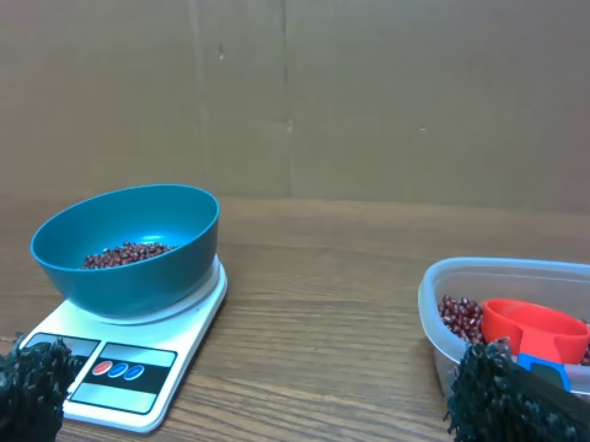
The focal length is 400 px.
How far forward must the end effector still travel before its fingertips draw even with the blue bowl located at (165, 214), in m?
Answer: Approx. 0.335 metres.
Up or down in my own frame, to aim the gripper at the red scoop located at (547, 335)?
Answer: Down.
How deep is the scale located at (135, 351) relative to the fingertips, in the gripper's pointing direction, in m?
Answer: Approx. 0.180 metres.
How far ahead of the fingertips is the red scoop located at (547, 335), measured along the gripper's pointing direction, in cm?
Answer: Approx. 12.2 centimetres.
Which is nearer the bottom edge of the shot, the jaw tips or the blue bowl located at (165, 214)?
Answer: The jaw tips.
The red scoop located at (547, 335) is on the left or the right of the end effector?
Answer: Right.
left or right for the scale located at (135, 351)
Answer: Left.
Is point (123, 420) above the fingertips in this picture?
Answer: No.
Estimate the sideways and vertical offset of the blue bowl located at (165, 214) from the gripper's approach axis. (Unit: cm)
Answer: Left by 11.6 centimetres / down by 10.9 centimetres.
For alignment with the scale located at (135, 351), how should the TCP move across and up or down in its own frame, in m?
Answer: Left by 0.110 metres / down by 0.165 metres.
